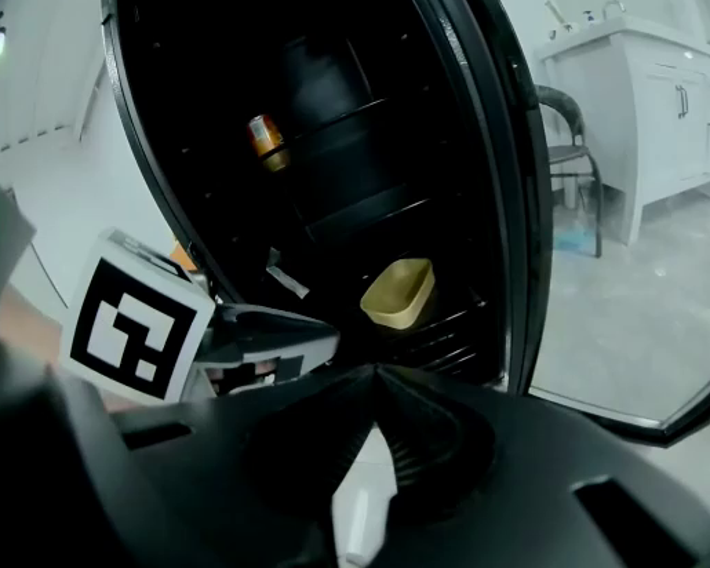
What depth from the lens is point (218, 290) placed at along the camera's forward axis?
0.246m

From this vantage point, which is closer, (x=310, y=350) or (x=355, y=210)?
(x=310, y=350)

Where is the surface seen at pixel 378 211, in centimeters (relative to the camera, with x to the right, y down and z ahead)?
(5.4, -16.9, 46.5)

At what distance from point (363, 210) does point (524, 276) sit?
1.198 ft

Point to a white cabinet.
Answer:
[644, 93]

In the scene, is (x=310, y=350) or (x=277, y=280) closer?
(x=310, y=350)

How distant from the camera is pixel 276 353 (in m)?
0.145

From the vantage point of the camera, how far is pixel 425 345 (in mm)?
410

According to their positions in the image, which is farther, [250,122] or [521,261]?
[250,122]

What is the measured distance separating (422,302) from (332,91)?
484 millimetres

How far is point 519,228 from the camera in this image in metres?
0.158

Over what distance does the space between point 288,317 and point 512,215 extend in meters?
0.233

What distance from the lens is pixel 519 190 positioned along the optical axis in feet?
0.447

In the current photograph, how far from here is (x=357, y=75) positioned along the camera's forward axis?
32.1cm

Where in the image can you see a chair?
(565,152)

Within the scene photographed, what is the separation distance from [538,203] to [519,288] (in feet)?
0.348

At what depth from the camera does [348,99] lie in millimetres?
353

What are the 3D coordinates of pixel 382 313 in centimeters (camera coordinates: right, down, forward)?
(4.9, 5.4, 37.0)

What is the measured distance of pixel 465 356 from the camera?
1.314 feet
